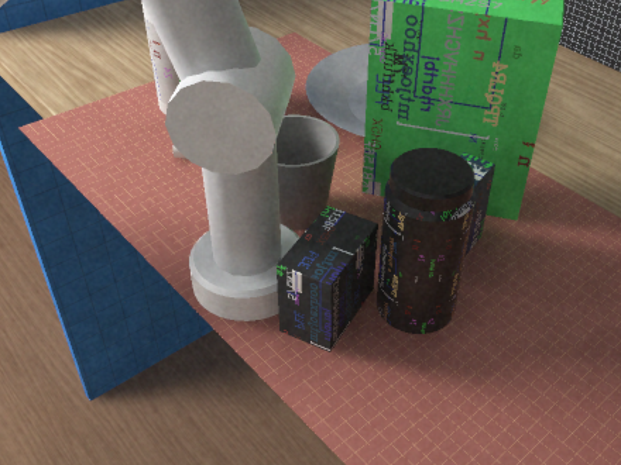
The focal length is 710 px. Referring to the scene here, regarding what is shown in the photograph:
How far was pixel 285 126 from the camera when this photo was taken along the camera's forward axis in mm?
672

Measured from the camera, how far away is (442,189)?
1.590 feet

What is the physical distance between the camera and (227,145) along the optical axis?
18.95 inches

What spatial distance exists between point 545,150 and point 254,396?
36.29 inches

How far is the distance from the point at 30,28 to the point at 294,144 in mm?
506

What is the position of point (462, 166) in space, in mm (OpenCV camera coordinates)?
(110, -47, 504)

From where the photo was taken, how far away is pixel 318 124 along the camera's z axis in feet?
2.180

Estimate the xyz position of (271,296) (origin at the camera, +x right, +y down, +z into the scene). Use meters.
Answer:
(-0.030, 0.051, 0.574)

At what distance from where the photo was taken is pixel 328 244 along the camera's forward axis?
0.547 meters

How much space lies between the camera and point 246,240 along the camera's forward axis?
55.4cm

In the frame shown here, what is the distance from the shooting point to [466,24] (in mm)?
568

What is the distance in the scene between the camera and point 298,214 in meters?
0.657

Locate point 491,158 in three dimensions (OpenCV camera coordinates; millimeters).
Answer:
(168, -69, 643)

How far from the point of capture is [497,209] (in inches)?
26.70
